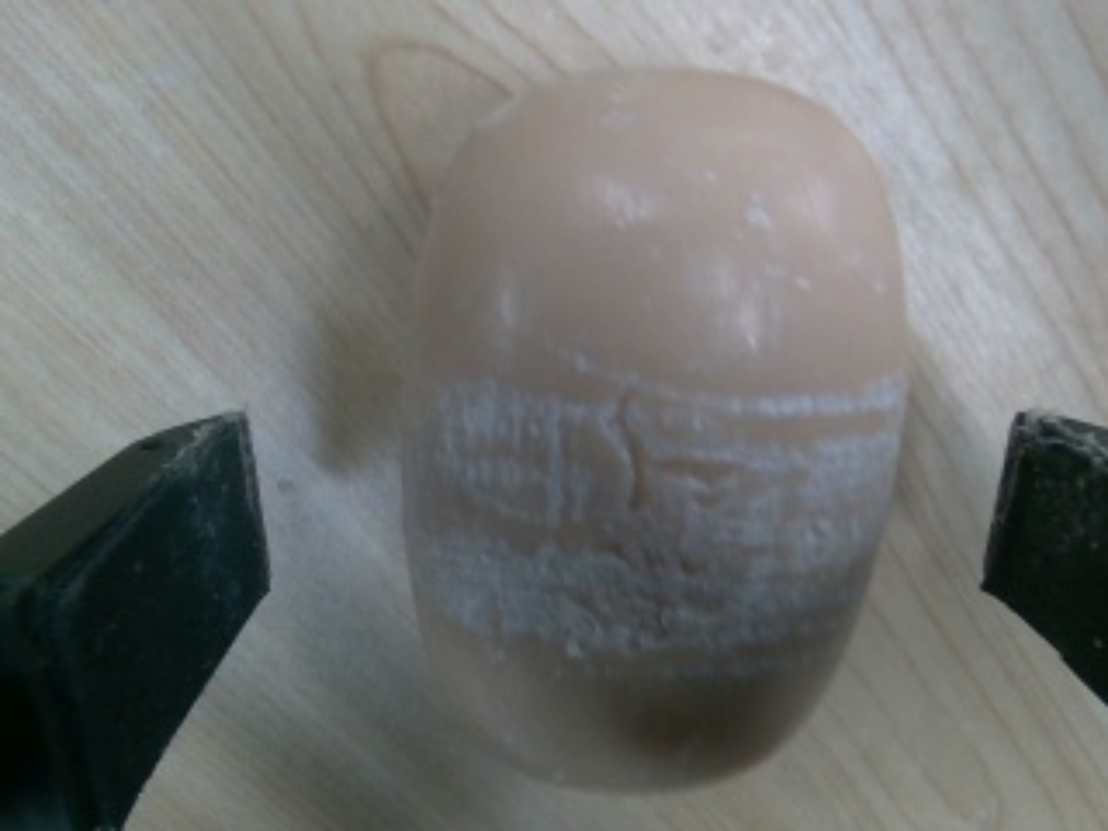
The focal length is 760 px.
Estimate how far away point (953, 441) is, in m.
0.11
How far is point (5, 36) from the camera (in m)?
0.09
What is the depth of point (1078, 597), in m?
0.08
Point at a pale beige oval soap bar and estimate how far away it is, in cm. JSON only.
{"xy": [659, 392], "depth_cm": 7.2}
